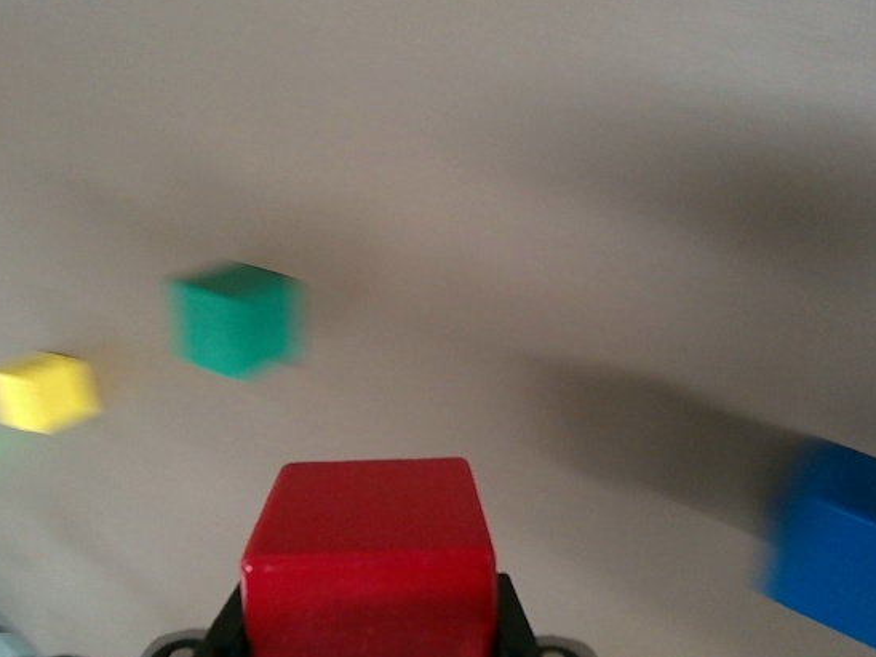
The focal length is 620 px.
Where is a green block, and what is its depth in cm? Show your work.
Location: (234, 310)
Opposite edges: (175, 320), (296, 320)
Span in pixels = 296 − 175 = 121 px
True span ≈ 6.7 cm
Depth = focal length × true span / span in pixels = 620 × 6.7 / 121 = 34.3 cm
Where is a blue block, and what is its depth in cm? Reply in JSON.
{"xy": [852, 565], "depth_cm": 21.1}
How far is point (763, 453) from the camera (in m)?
0.260
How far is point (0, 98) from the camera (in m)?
0.428
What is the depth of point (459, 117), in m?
0.272
